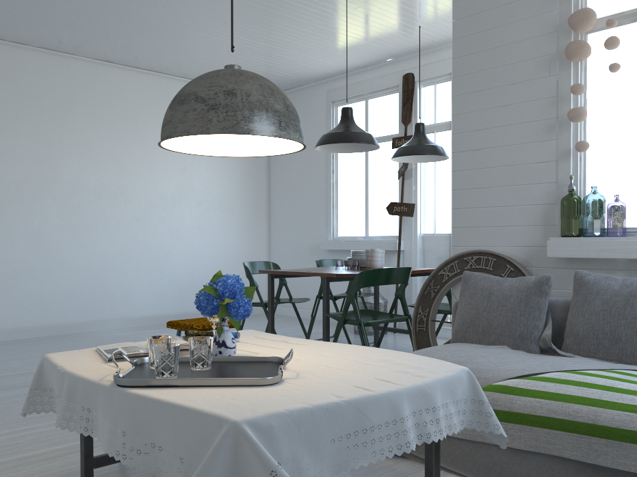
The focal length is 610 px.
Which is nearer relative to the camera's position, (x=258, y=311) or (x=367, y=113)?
(x=367, y=113)

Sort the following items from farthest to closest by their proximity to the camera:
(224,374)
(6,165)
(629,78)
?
(6,165) → (629,78) → (224,374)

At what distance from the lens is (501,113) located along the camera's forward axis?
14.8 feet

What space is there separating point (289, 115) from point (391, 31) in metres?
5.31

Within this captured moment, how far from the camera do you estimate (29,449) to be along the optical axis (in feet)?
11.4

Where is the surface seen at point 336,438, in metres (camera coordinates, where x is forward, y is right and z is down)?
(1.85, 0.06, 0.61)

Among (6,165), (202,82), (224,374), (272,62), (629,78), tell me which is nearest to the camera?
(224,374)

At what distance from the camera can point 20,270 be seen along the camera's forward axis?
7.53 metres

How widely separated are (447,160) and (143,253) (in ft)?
14.5

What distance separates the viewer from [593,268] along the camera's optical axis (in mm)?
4026

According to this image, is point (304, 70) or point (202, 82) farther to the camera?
point (304, 70)

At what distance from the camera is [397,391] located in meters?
2.01

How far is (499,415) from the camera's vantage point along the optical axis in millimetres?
2902

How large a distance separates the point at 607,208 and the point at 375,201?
4.11 m

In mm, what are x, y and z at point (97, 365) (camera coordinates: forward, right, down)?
(2369, -871, 503)

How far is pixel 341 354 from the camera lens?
259 cm

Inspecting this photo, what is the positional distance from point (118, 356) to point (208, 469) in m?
1.00

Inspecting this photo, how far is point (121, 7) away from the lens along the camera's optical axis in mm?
6427

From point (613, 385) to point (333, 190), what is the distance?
6627mm

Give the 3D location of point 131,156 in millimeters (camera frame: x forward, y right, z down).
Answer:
(8558, -2644, -1151)

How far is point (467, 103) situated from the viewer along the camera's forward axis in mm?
4735

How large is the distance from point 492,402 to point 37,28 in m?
6.60

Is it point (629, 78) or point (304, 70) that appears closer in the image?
point (629, 78)
